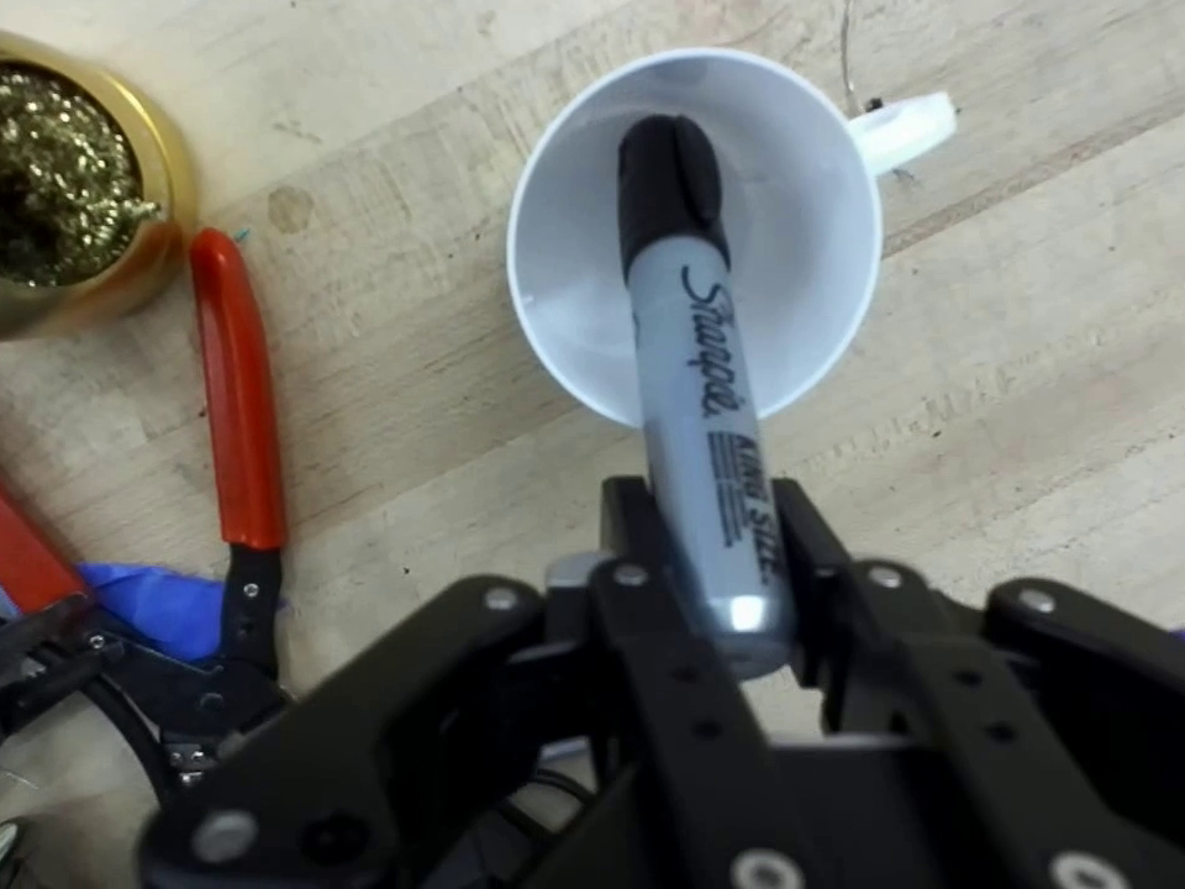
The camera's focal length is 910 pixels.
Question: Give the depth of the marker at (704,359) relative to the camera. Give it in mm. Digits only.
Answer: 169

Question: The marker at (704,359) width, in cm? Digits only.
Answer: 2.0

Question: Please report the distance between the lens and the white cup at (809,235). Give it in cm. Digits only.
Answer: 19.3

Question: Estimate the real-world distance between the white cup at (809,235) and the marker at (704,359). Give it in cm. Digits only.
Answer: 4.6

